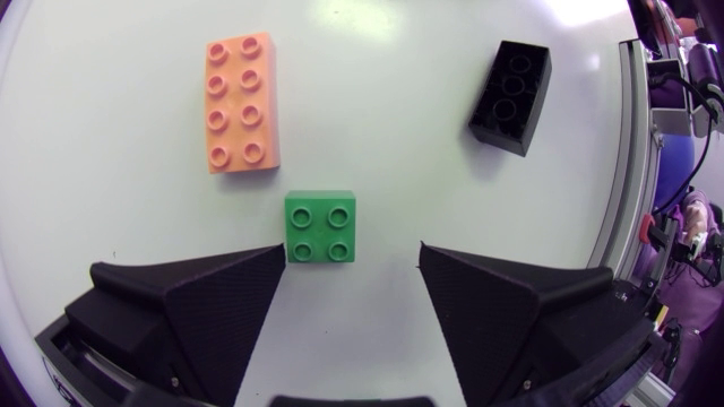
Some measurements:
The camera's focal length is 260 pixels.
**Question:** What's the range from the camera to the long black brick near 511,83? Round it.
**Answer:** I'd estimate 0.11 metres.

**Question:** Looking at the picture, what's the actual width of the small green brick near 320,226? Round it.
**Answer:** 0.03 metres

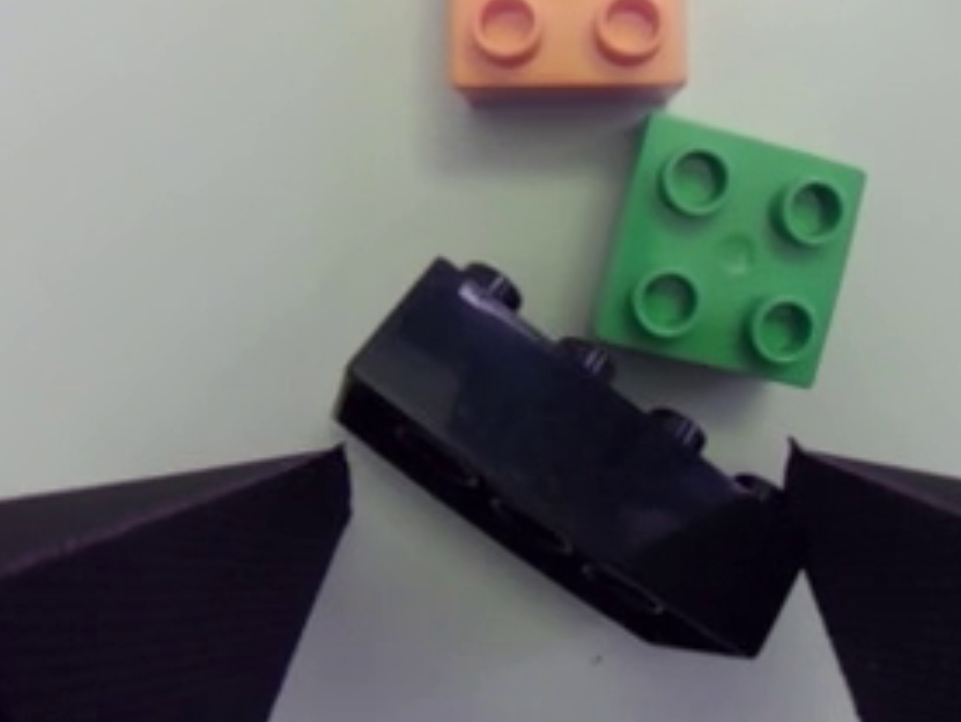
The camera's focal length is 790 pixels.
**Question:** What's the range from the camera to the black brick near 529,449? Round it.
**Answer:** I'd estimate 0.10 metres.

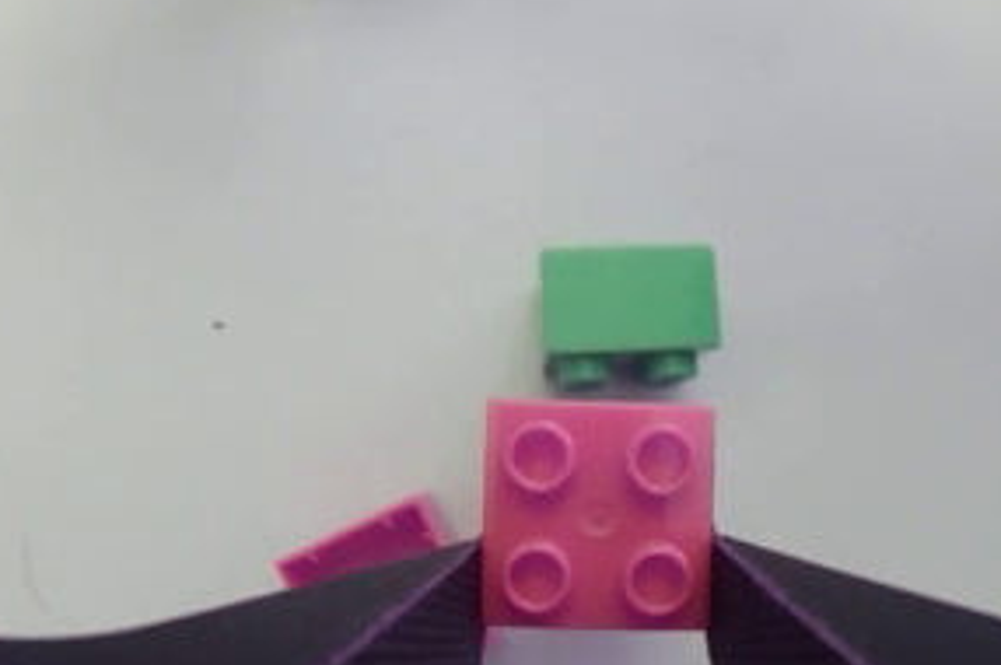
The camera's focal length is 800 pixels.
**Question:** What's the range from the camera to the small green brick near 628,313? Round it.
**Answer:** I'd estimate 0.14 metres.

